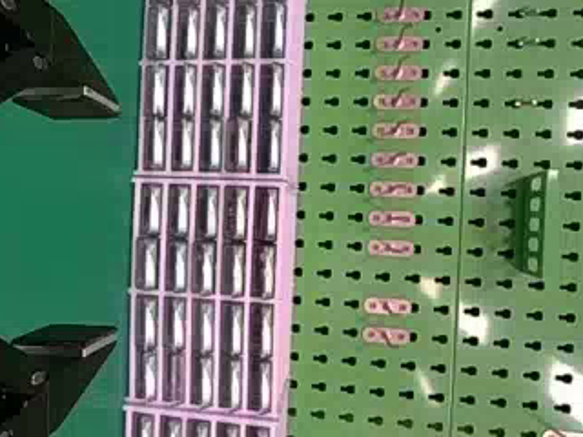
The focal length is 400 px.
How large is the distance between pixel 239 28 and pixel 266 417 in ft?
1.79

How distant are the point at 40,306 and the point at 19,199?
0.387 feet

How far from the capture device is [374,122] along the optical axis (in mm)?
674

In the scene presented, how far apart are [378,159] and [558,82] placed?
314 millimetres

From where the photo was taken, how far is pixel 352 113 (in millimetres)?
679

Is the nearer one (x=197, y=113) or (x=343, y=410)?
(x=197, y=113)

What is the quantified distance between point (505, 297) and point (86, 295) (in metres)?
0.63

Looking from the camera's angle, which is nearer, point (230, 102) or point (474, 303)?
point (230, 102)

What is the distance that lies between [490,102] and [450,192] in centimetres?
15.9

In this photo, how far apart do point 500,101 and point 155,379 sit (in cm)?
69.3

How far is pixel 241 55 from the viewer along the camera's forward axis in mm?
556

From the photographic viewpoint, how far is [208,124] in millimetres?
558

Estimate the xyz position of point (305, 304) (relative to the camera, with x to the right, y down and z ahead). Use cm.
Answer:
(2.4, 15.1, 68.5)

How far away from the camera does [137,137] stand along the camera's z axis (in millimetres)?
574

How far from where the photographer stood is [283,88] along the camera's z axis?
1.770 feet

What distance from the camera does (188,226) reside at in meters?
0.55

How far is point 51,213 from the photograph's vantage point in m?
0.42

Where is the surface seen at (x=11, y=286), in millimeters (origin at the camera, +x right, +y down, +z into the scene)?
(-273, 67, 379)

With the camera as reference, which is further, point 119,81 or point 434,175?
point 434,175

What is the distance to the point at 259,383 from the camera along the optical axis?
54.3cm

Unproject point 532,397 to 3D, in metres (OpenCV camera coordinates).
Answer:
(0.395, 0.294, 0.635)
